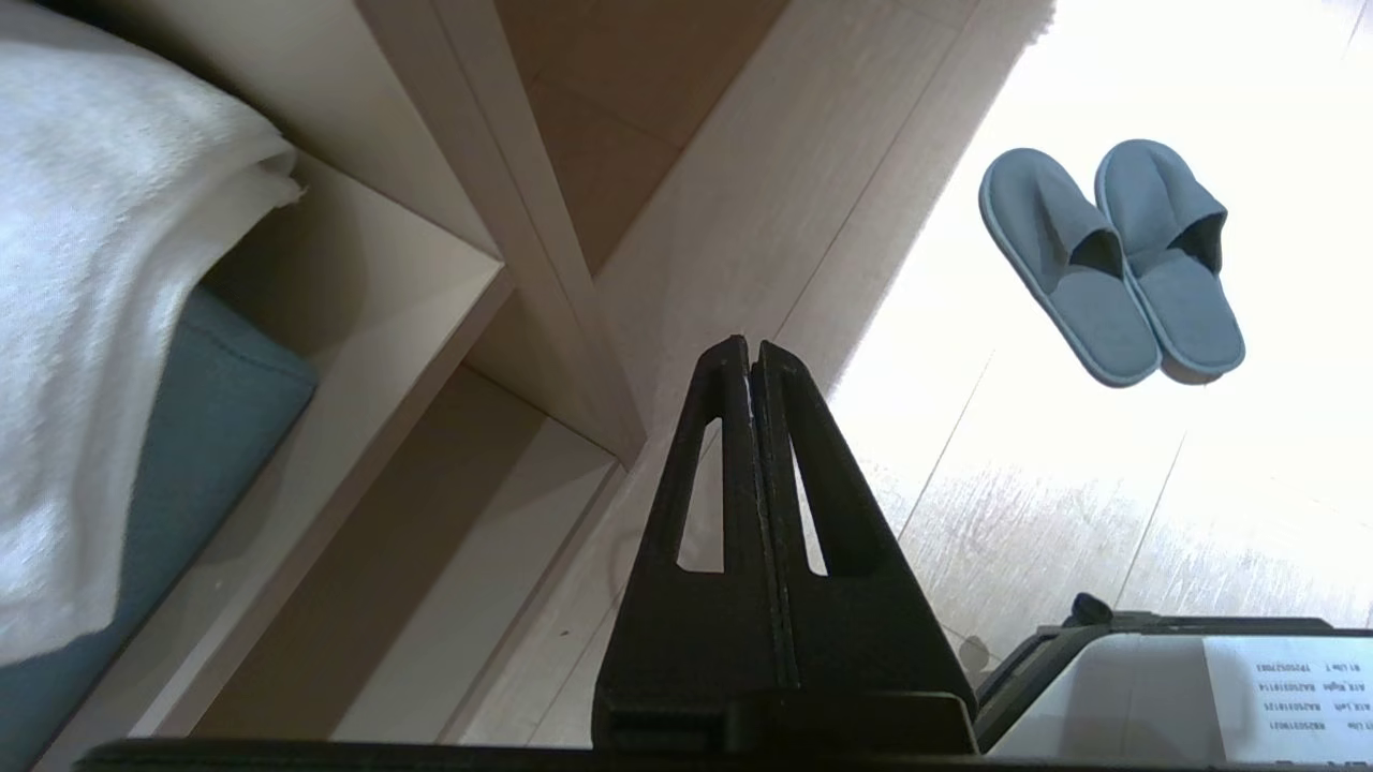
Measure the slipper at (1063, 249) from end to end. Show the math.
Real size ~ 27.1 cm
Edge pixels: (997, 158), (1152, 371)
Apparent size = sqrt((1152 - 997)**2 + (371 - 158)**2) = 263 px
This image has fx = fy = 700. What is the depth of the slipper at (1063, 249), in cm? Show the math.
Depth = focal length * real size / apparent size = 700 * 27.1 / 263 = 72.1 cm
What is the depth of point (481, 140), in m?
0.219
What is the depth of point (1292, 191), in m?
0.745
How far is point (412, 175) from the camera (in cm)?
23.5
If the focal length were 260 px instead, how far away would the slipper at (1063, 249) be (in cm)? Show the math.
Depth = focal length * real size / apparent size = 260 * 27.1 / 263 = 26.8 cm
